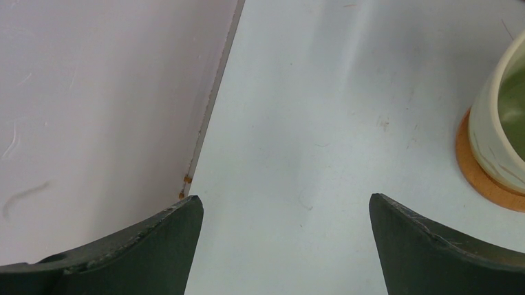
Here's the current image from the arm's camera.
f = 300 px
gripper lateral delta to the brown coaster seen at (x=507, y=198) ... 147 millimeters right
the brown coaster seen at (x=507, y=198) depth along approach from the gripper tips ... 26 millimeters
